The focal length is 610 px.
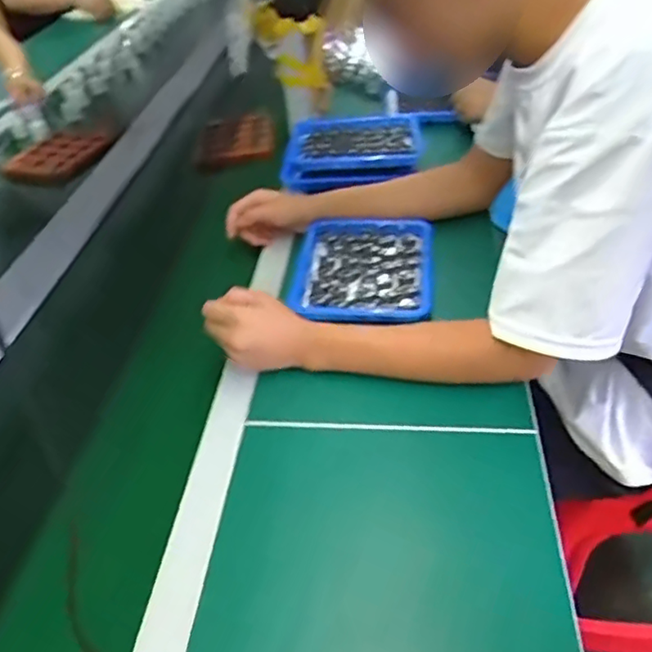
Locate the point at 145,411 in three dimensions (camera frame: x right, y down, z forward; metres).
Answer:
(-0.305, 0.145, 1.027)

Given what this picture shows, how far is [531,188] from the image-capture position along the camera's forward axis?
1.795ft

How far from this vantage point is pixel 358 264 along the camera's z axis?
0.823m

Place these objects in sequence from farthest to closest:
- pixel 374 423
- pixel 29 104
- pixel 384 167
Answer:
pixel 29 104 > pixel 384 167 > pixel 374 423

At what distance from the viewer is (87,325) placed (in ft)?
3.427

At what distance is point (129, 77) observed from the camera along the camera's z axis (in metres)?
1.828

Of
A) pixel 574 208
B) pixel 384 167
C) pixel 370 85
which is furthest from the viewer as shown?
pixel 370 85

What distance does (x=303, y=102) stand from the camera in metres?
1.117

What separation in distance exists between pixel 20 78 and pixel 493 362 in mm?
1340

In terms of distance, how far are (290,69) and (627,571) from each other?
1148 millimetres

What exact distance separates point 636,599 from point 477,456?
851mm

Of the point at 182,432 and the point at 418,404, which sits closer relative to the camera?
the point at 418,404

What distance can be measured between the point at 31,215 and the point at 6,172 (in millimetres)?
97

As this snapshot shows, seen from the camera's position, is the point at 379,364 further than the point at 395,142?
No

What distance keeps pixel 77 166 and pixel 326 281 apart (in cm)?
69.6

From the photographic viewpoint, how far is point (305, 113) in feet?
3.705

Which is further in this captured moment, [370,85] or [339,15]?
[370,85]

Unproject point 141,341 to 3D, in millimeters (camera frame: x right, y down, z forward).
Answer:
(-325, 28, 1071)

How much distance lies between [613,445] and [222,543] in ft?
1.531

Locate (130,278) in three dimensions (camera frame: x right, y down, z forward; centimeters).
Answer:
(-36.3, -8.8, 113.2)

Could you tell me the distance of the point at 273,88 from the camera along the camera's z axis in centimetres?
108.2

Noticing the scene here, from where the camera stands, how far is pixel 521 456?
60.0cm

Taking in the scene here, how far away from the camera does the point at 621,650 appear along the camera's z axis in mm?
994
